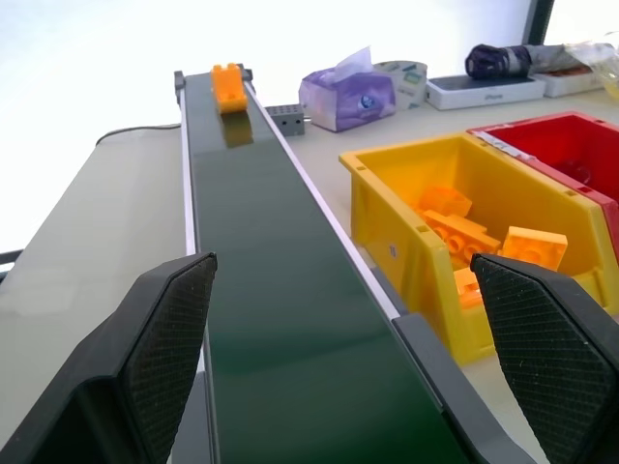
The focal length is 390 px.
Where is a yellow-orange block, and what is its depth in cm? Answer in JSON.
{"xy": [543, 248], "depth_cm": 22.7}
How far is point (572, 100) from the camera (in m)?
0.619
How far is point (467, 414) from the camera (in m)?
0.128
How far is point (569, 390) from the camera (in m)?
0.066
